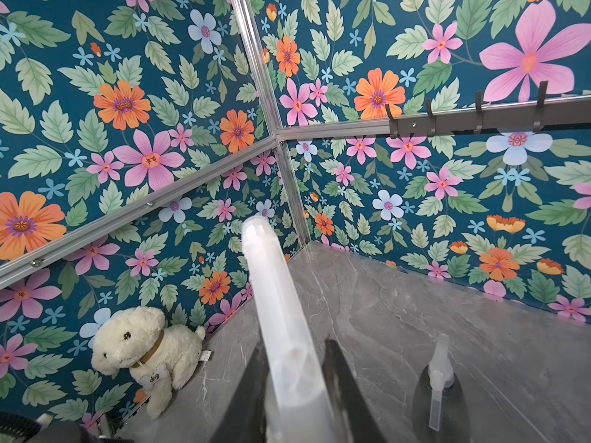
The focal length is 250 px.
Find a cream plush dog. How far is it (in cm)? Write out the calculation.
Pixel: (160, 353)
Edge pixels: (111, 318), (187, 380)
Size in pixels = sqrt((187 - 111)**2 + (380 - 318)**2) = 98 px
True size ~ 22.1 cm
Distance from the camera = focal length * true size / size in pixels = 250 * 22.1 / 98 = 56.4 cm
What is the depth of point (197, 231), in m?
0.690
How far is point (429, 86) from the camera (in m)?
0.480
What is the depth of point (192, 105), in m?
0.630
